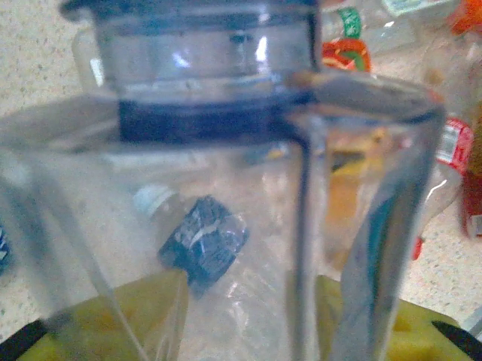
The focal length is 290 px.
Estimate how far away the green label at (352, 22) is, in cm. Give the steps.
Actual size ~ 1.8 cm
Edge pixels: (343, 25), (361, 20)
Size in pixels = sqrt((361 - 343)**2 + (25 - 20)**2) = 19 px
Depth = focal length * actual size / size in pixels = 290 * 1.8 / 19 = 27.5 cm
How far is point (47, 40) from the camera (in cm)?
28.1
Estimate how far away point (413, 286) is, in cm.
28.4
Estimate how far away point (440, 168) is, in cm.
25.0
